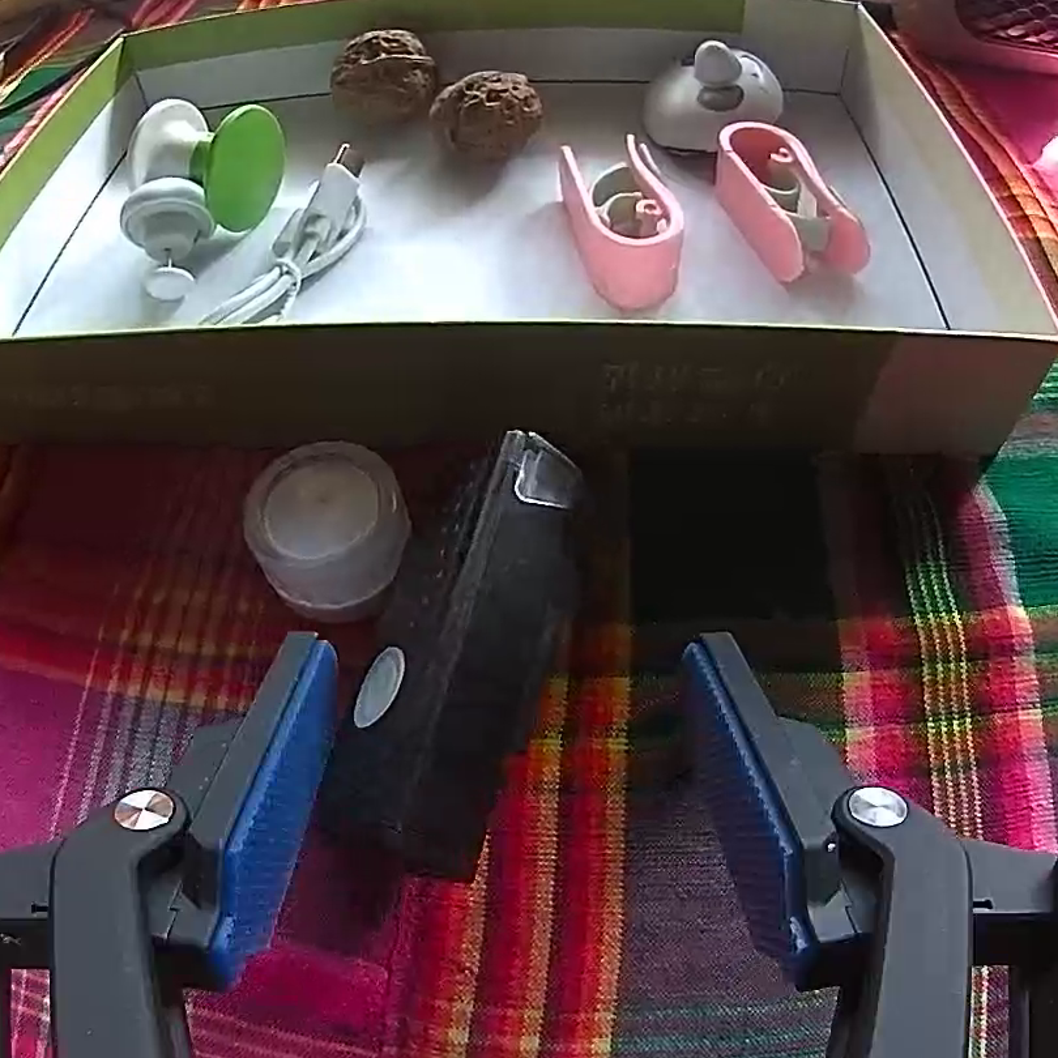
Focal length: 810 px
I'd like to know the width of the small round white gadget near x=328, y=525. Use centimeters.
2.6 centimeters
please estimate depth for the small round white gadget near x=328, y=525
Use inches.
5.0 inches
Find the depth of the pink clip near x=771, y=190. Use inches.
7.1 inches
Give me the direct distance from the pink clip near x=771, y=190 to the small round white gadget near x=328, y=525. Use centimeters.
13.0 centimeters
